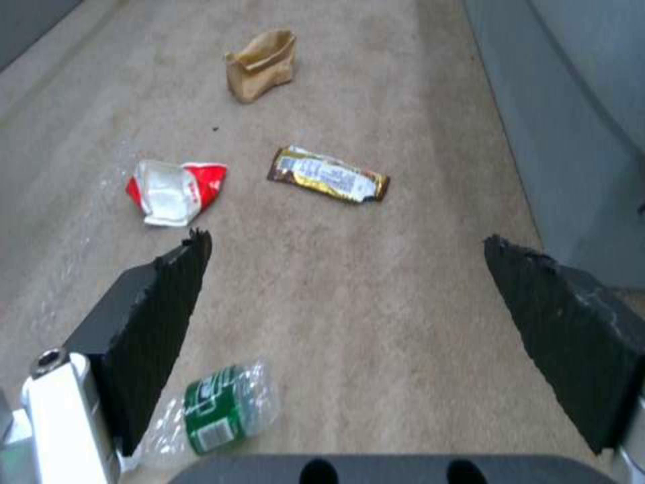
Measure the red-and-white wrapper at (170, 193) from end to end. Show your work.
Actual size ≈ 14.7 cm
Edges: (125, 191), (217, 196)
Size in pixels = √((217 − 125)² + (196 − 191)²) = 92 px
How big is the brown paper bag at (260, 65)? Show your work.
Actual size ≈ 16.8 cm
Edges: (228, 83), (294, 47)
Size in pixels = √((294 − 228)² + (83 − 47)²) = 75 px
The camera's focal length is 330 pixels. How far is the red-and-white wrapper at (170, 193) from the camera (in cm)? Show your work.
Depth = focal length × actual size / size in pixels = 330 × 14.7 / 92 = 52.7 cm
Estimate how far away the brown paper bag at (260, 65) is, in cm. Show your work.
Depth = focal length × actual size / size in pixels = 330 × 16.8 / 75 = 73.9 cm
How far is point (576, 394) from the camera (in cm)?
8.4
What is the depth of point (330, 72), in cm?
76.5
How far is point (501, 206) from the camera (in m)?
0.517
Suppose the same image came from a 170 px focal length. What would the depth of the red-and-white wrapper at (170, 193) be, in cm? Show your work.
Depth = focal length × actual size / size in pixels = 170 × 14.7 / 92 = 27.2 cm
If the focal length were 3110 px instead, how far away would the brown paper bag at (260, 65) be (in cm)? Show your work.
Depth = focal length × actual size / size in pixels = 3110 × 16.8 / 75 = 696.6 cm
